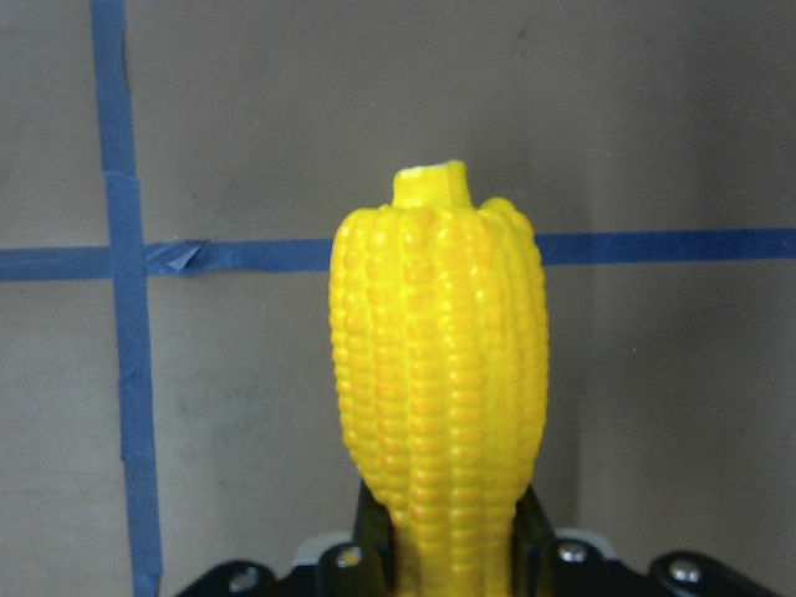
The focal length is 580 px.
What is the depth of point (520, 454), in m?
0.135
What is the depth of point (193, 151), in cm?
17.6
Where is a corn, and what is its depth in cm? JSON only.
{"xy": [438, 311], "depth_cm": 12.7}
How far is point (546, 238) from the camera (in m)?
0.184
